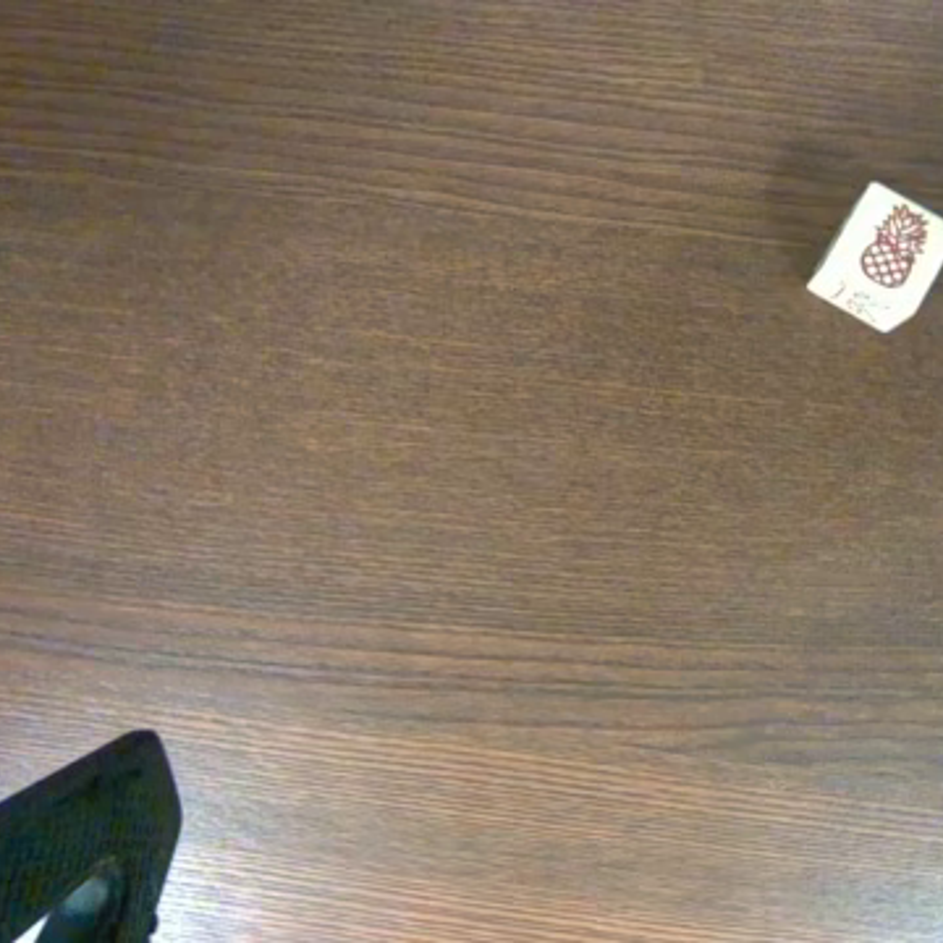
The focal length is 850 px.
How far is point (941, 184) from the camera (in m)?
0.282
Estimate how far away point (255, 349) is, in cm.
28.9
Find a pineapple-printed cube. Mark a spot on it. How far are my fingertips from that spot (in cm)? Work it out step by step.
Where the fingertips would meet: at (590, 774), depth ≈ 9.5 cm
Pineapple-printed cube: at (897, 239), depth ≈ 25.1 cm
Ahead = object depth − fingertip depth = 25.1 − 9.5 = 15.6 cm
Right of the fingertips ≈ 8.9 cm
Down from the fingertips ≈ -10.3 cm
Straight-line distance = √(ahead² + right² + down²) = √(15.6² + 8.9² + (-10.3)²) = 20.7 cm
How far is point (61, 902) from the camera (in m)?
0.076
